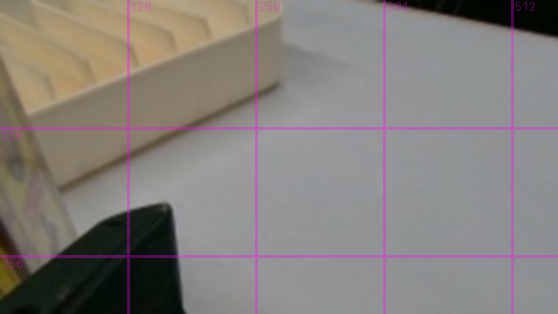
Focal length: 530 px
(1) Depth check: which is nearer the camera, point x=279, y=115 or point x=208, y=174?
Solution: point x=208, y=174
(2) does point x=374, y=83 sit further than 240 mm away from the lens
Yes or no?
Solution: yes
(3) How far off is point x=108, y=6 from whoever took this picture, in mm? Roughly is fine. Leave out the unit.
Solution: 408
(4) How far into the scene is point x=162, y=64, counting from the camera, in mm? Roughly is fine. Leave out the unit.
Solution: 309
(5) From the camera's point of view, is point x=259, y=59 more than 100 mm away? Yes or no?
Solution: yes
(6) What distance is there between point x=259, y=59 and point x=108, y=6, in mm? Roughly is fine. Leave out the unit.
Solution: 125
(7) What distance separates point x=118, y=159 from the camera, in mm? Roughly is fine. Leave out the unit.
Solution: 327
